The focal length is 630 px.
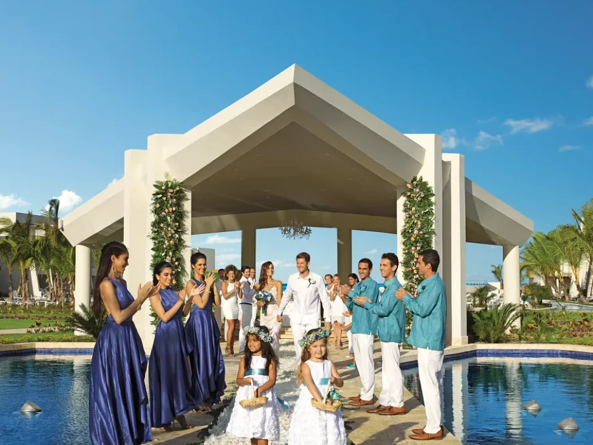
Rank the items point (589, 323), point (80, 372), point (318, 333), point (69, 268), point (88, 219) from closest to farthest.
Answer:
point (318, 333) → point (80, 372) → point (88, 219) → point (589, 323) → point (69, 268)

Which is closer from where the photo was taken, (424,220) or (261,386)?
(261,386)

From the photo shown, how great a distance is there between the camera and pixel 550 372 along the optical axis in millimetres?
10975

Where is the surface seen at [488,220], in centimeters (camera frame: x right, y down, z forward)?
(499, -4, 1652)

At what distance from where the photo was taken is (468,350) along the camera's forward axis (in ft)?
44.2

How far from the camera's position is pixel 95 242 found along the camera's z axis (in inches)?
662

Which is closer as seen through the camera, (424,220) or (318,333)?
(318,333)

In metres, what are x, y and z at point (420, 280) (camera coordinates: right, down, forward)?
(2.55, 1.19, 13.03)

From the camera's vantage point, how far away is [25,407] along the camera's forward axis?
7.26m

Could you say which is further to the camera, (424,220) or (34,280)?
(34,280)

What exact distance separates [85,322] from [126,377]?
9.31 meters

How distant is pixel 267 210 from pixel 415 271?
34.5 ft

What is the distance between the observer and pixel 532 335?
15.5 meters

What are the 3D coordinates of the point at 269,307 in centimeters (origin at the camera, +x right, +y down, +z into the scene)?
(-39, 123, 913)

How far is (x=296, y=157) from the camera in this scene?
1368cm

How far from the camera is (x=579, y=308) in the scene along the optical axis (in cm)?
3163

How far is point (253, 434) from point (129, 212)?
9159mm

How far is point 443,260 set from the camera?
13.9 metres

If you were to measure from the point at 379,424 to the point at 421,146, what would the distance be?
794 cm

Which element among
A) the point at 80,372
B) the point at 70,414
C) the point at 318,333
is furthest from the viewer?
the point at 80,372

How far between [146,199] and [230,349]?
356 centimetres

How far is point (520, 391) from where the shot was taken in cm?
901

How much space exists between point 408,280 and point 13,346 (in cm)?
846
